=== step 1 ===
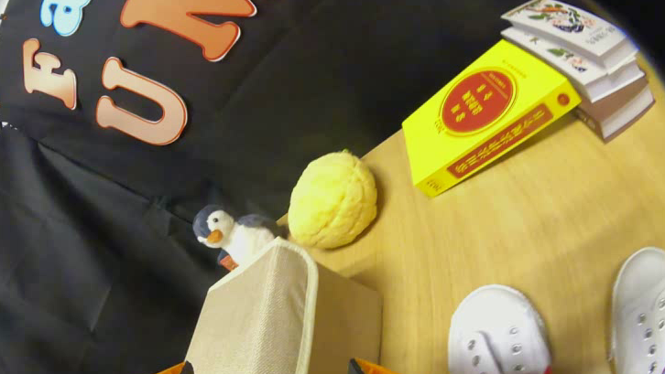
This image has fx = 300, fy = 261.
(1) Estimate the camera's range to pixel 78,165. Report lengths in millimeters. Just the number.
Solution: 836
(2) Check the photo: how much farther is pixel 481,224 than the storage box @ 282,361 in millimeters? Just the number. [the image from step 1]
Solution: 127
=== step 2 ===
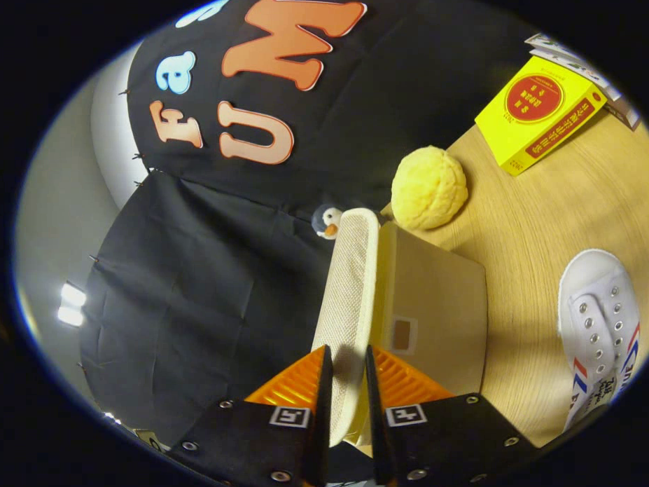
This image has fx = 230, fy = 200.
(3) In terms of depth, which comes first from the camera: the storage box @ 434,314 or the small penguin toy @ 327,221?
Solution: storage box
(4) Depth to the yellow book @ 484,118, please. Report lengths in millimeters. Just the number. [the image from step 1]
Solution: 344
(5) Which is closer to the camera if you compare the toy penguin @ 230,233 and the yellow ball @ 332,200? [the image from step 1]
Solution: yellow ball
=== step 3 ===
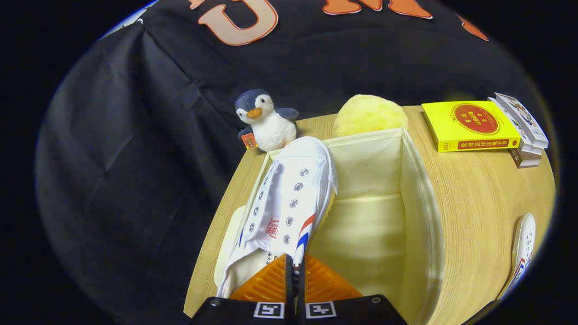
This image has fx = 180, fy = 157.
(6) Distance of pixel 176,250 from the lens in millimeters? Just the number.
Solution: 597
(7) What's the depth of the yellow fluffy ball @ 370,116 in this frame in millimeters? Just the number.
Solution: 321
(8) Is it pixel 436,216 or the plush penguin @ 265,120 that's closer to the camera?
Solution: pixel 436,216
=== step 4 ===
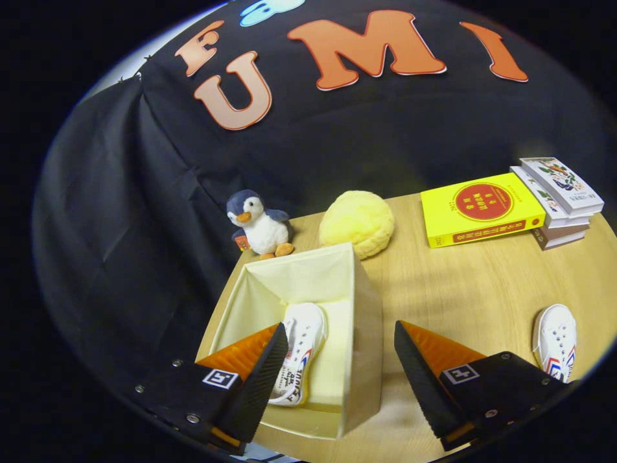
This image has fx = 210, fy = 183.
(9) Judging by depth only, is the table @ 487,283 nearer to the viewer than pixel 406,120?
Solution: Yep
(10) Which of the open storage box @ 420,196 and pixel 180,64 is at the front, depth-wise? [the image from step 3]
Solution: open storage box @ 420,196
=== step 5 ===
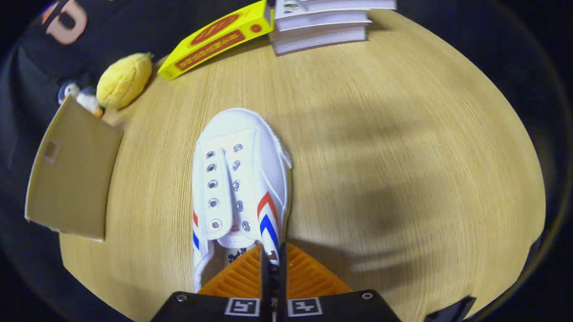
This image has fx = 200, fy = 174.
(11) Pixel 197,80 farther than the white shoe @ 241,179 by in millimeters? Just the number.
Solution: 163
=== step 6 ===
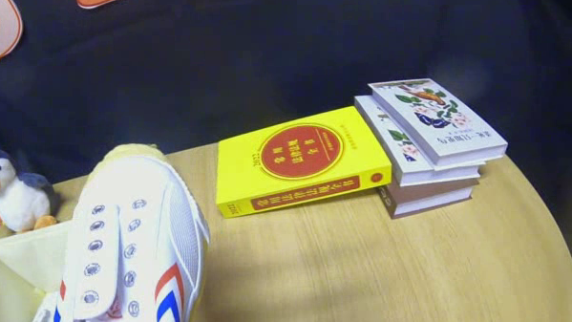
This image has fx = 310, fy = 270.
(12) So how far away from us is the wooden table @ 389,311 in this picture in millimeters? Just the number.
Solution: 318
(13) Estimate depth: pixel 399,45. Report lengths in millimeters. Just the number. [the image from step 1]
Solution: 523
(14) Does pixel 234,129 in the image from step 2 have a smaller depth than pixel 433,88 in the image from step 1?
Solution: Nope
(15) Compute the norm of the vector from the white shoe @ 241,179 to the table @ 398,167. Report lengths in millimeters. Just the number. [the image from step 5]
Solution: 130
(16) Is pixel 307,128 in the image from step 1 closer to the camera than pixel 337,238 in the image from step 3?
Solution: Nope
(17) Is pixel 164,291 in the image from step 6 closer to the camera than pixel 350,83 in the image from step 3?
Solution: Yep
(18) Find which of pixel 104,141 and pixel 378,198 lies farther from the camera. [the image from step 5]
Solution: pixel 104,141
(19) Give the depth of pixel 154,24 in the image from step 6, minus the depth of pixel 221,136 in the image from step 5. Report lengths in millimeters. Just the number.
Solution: 352
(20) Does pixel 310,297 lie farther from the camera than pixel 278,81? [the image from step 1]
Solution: Nope
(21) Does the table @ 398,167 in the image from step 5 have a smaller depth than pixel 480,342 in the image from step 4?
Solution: Yep
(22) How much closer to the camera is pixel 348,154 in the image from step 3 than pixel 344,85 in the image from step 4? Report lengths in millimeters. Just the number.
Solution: 187
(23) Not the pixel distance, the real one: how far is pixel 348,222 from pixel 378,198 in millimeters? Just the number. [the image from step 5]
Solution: 32
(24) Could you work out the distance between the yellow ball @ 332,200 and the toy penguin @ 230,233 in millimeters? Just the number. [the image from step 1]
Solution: 298
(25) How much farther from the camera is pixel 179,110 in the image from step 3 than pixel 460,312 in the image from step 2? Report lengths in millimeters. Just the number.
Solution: 486
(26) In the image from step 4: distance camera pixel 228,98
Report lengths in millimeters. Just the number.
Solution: 554
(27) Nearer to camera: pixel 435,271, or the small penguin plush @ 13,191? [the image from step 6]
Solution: pixel 435,271
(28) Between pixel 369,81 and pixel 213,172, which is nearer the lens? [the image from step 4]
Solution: pixel 369,81
